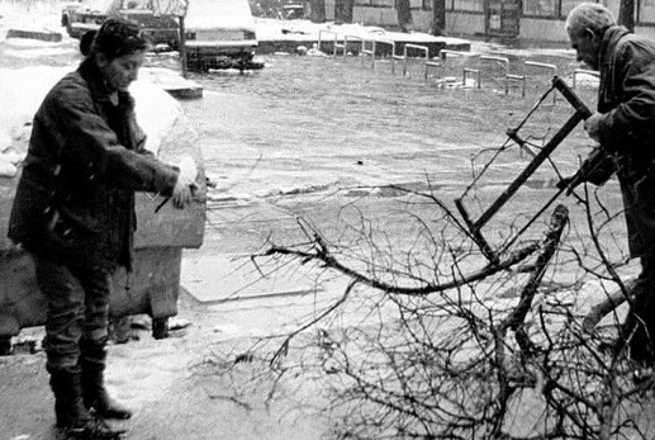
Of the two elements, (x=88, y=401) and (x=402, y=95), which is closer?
(x=88, y=401)

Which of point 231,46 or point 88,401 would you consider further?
point 231,46

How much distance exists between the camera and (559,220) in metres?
5.28

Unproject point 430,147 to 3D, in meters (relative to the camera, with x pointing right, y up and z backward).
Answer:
(1.29, 0.91, -15.46)

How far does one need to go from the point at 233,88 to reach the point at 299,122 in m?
5.76

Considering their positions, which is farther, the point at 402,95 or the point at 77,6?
the point at 77,6

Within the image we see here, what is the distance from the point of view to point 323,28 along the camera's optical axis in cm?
3654

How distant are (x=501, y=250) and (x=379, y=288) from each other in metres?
0.65

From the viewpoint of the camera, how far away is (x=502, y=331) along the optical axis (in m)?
4.62

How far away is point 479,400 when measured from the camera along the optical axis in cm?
478

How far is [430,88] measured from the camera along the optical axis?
78.9 feet

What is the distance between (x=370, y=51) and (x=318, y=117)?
46.1 ft

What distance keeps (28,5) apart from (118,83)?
47608mm

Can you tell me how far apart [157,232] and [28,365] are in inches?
40.8

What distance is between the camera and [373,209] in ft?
37.2

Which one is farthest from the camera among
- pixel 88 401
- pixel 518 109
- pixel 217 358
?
pixel 518 109

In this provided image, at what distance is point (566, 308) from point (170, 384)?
209cm

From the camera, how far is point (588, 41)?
5.87 meters

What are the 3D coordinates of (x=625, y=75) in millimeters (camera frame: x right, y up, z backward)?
(1373, 666, -5629)

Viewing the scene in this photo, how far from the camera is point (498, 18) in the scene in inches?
1659

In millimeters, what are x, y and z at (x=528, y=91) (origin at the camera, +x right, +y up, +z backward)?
(3944, 2504, -23993)

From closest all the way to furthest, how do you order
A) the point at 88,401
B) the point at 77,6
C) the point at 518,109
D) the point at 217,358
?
the point at 88,401 → the point at 217,358 → the point at 518,109 → the point at 77,6

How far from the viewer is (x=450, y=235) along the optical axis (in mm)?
10081
